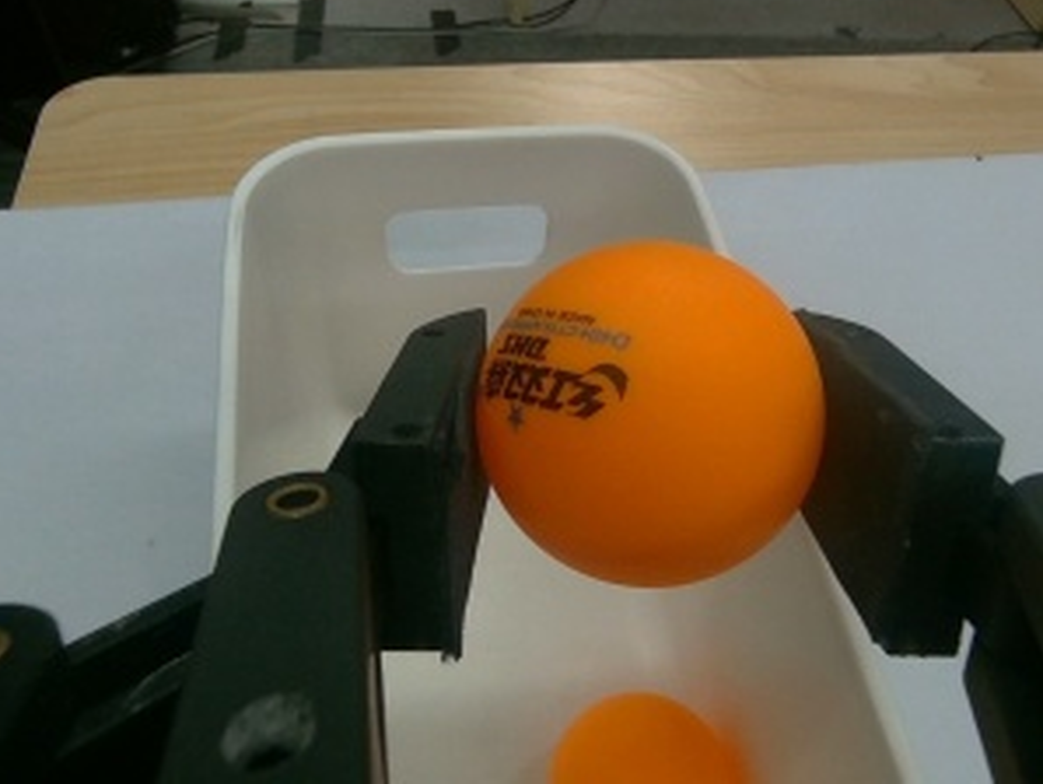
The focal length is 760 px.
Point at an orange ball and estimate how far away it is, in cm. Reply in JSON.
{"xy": [638, 740], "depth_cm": 16.3}
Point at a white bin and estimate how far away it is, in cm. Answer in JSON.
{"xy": [453, 232], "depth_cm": 28.6}
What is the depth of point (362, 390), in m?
0.228
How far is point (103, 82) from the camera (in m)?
0.350
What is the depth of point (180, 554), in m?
0.213
